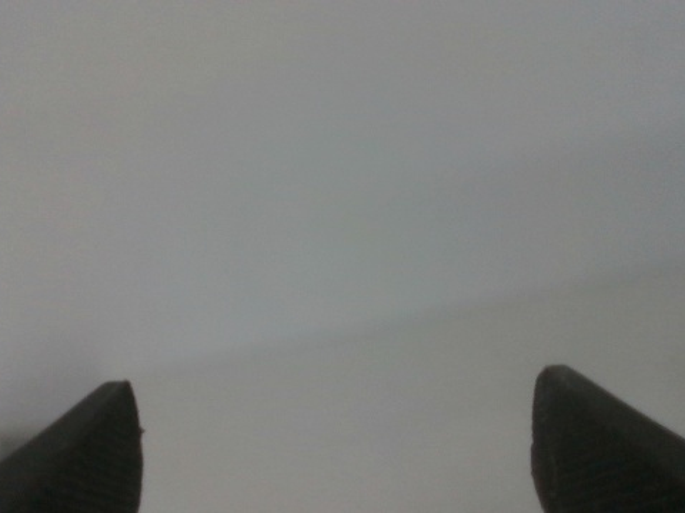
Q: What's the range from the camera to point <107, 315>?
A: Roughly 0.656 m.
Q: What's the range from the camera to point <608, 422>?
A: Roughly 0.093 m.
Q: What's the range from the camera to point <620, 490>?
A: Roughly 0.089 m.
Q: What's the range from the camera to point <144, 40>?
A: Roughly 0.570 m.
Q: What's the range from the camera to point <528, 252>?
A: Roughly 0.701 m.
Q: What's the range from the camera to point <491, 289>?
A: Roughly 0.710 m.
